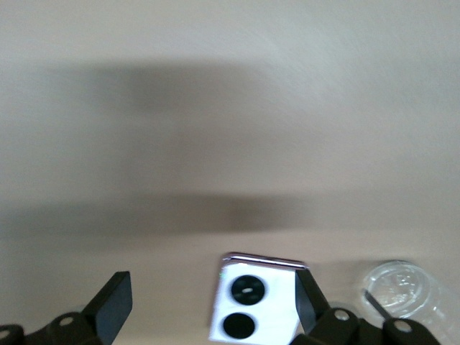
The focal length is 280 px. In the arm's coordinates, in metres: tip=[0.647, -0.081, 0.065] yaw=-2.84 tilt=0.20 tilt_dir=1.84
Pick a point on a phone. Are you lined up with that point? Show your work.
Phone: pixel (254, 313)
Going straight down, the gripper lands at: (217, 224)
Offset right in the picture ≈ 0.030 m
Offset up in the picture ≈ -0.082 m
Picture right, in the arm's axes = (cos(yaw), sin(yaw)) = (cos(-2.84), sin(-2.84)) = (-0.955, -0.297)
Picture up, in the arm's axes = (-sin(yaw), cos(yaw)) = (0.297, -0.955)
Move = offset right * picture right + offset up * picture up = 0.030 * (-0.955, -0.297) + (-0.082) * (0.297, -0.955) = (-0.053, 0.069) m
Goal = tip + move = (0.647, -0.081) + (-0.053, 0.069) = (0.594, -0.012) m
Length of the move = sqrt((-0.053)^2 + 0.069^2) = 0.087 m
Lined up (within 0.02 m)? 0.087 >= 0.02, so no
